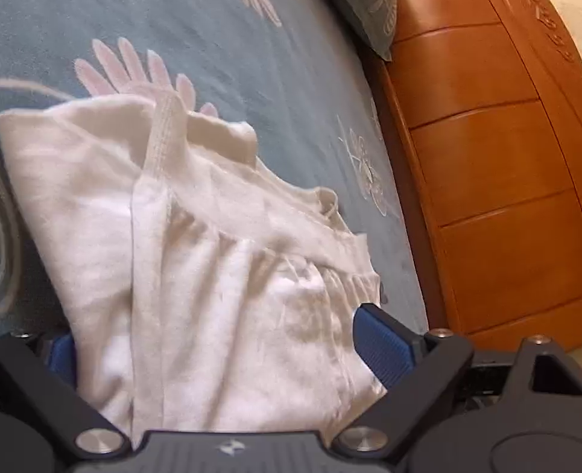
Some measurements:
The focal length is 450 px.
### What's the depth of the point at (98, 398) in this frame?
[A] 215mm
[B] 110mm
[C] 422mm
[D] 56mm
B

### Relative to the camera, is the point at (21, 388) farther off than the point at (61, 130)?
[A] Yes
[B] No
B

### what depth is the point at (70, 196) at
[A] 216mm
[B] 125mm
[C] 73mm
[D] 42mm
B

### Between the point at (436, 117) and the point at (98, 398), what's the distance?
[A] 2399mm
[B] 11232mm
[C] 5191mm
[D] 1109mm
D

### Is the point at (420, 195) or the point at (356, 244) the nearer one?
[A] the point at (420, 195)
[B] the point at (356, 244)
B

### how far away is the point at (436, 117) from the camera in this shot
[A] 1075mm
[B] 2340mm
A

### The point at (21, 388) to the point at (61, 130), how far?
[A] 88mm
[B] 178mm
A

